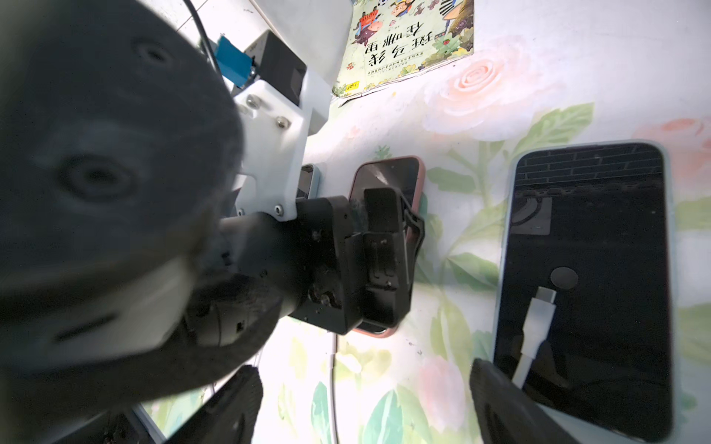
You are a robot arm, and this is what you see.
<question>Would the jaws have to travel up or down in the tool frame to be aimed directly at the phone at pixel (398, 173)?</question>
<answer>up</answer>
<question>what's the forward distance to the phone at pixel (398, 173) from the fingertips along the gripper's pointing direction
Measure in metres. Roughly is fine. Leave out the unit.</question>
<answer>0.17</answer>
